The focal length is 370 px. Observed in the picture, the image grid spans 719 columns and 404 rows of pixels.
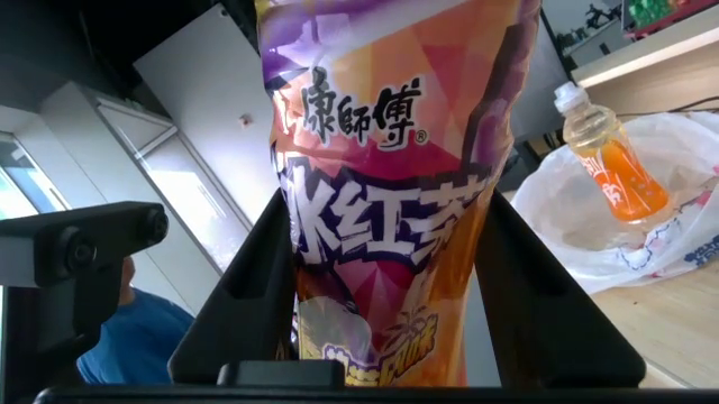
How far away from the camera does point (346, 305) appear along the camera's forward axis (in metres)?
0.092

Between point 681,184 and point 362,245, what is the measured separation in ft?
2.262

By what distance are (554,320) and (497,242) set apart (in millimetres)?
27

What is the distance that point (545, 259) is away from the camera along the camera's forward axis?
0.292 feet

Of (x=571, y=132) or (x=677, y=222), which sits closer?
(x=677, y=222)

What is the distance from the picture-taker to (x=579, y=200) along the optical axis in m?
0.657

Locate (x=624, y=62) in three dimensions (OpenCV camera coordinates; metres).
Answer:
(0.519, -0.272, 0.705)

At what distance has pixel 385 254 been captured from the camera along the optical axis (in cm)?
8.3

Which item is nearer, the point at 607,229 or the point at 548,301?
the point at 548,301

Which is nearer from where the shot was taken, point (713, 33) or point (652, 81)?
point (713, 33)

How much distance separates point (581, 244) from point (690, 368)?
0.293 m

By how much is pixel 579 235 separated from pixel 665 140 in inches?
7.58

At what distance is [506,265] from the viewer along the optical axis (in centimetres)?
9.1

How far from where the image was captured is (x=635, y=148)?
58.4 cm

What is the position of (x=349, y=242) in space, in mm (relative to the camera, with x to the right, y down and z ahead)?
(-2, 9, 84)

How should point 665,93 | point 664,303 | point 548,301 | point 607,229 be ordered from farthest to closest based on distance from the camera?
1. point 665,93
2. point 607,229
3. point 664,303
4. point 548,301

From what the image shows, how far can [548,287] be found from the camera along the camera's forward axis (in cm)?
8.4

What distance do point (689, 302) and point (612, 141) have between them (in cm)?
23.8

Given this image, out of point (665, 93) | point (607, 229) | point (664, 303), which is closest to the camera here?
point (664, 303)

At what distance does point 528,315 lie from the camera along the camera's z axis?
0.077 m

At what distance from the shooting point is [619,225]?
587 mm

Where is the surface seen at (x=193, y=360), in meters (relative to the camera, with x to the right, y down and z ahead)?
(-0.031, 0.030, 0.068)
